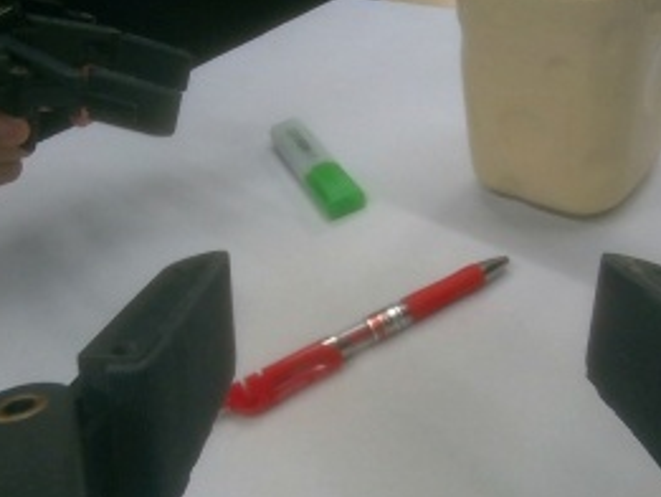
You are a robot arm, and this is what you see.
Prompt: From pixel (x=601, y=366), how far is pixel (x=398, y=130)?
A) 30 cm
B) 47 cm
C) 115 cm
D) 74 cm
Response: A) 30 cm

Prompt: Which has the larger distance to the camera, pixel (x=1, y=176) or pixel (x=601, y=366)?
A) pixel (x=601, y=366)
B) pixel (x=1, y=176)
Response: B) pixel (x=1, y=176)

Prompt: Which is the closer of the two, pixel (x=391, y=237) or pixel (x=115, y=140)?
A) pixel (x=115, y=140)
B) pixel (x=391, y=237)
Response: B) pixel (x=391, y=237)

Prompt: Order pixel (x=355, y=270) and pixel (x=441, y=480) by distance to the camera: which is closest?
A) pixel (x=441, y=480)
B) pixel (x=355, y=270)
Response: A) pixel (x=441, y=480)

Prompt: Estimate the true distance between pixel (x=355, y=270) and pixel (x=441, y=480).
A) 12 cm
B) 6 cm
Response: A) 12 cm

